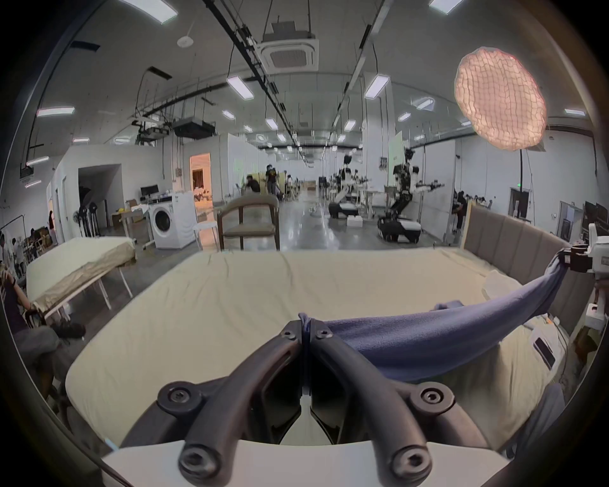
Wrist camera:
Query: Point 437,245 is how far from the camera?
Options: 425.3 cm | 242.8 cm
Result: 242.8 cm
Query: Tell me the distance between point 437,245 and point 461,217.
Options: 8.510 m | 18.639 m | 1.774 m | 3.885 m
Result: 1.774 m
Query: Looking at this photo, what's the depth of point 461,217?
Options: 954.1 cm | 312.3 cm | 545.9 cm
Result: 312.3 cm
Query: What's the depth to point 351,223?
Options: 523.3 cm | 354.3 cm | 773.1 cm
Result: 354.3 cm
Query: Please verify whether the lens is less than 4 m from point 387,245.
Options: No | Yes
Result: Yes
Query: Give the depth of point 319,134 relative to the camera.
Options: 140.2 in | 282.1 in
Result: 282.1 in
